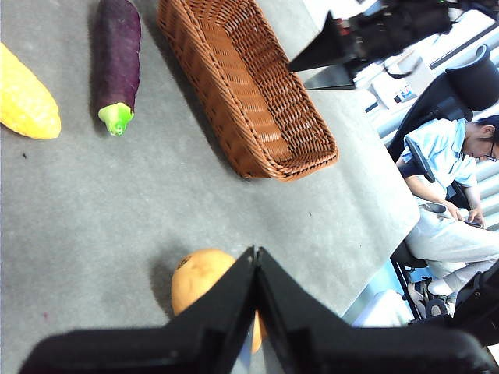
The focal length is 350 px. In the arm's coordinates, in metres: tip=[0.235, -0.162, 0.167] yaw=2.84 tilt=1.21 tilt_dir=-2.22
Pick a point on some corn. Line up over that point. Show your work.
Corn: at (27, 102)
Going straight down, the gripper lands at: (85, 356)
Gap right in the image ≈ -0.098 m
Gap up in the image ≈ 0.129 m
Image right, in the arm's axes = (cos(yaw), sin(yaw)) = (cos(2.84), sin(2.84)) = (-0.955, 0.297)
Image up, in the arm's axes = (-sin(yaw), cos(yaw)) = (-0.297, -0.955)
Move = gap right × image right + gap up × image up = -0.098 × (-0.955, 0.297) + 0.129 × (-0.297, -0.955) = (0.055, -0.152) m
Goal = tip + move = (0.235, -0.162) + (0.055, -0.152) = (0.290, -0.314) m
Distance to move = √(0.055² + (-0.152)²) = 0.162 m
Lined up before the move (within 0.02 m)? 0.162 ≥ 0.02, so no
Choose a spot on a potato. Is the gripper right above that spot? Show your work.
Potato: at (199, 281)
Going straight down, the gripper lands at: (85, 356)
Gap right in the image ≈ 0.046 m
Gap up in the image ≈ 0.048 m
Image right, in the arm's axes = (cos(yaw), sin(yaw)) = (cos(2.84), sin(2.84)) = (-0.955, 0.297)
Image up, in the arm's axes = (-sin(yaw), cos(yaw)) = (-0.297, -0.955)
Move = gap right × image right + gap up × image up = 0.046 × (-0.955, 0.297) + 0.048 × (-0.297, -0.955) = (-0.058, -0.032) m
Goal = tip + move = (0.235, -0.162) + (-0.058, -0.032) = (0.177, -0.194) m
Distance to move = √((-0.058)² + (-0.032)²) = 0.066 m
Lined up (within 0.02 m)? 0.066 ≥ 0.02, so no
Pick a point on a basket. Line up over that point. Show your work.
Basket: at (249, 86)
Going straight down, the gripper lands at: (85, 356)
Gap right in the image ≈ 0.114 m
Gap up in the image ≈ 0.392 m
Image right, in the arm's axes = (cos(yaw), sin(yaw)) = (cos(2.84), sin(2.84)) = (-0.955, 0.297)
Image up, in the arm's axes = (-sin(yaw), cos(yaw)) = (-0.297, -0.955)
Move = gap right × image right + gap up × image up = 0.114 × (-0.955, 0.297) + 0.392 × (-0.297, -0.955) = (-0.225, -0.341) m
Goal = tip + move = (0.235, -0.162) + (-0.225, -0.341) = (0.010, -0.503) m
Distance to move = √((-0.225)² + (-0.341)²) = 0.409 m
Lined up before the move (within 0.02 m)? 0.409 ≥ 0.02, so no
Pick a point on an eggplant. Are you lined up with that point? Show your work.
Eggplant: at (118, 58)
Going straight down, the gripper lands at: (85, 356)
Gap right in the image ≈ -0.061 m, after correcting for the viewing angle (in raw pixels, the point is right of the landing spot)
Gap up in the image ≈ 0.226 m
Image right, in the arm's axes = (cos(yaw), sin(yaw)) = (cos(2.84), sin(2.84)) = (-0.955, 0.297)
Image up, in the arm's axes = (-sin(yaw), cos(yaw)) = (-0.297, -0.955)
Move = gap right × image right + gap up × image up = -0.061 × (-0.955, 0.297) + 0.226 × (-0.297, -0.955) = (-0.009, -0.234) m
Goal = tip + move = (0.235, -0.162) + (-0.009, -0.234) = (0.226, -0.396) m
Distance to move = √((-0.009)² + (-0.234)²) = 0.234 m
Lined up (within 0.02 m)? 0.234 ≥ 0.02, so no
